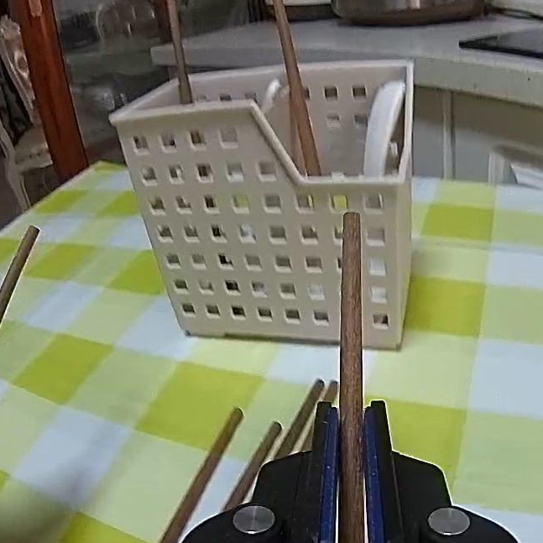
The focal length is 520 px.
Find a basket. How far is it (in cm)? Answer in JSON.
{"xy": [245, 237], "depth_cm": 26.9}
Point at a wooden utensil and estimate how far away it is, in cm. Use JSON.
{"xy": [301, 119], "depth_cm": 28.2}
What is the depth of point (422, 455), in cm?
23.8
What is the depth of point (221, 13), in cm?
132.3
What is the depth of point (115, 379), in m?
0.294
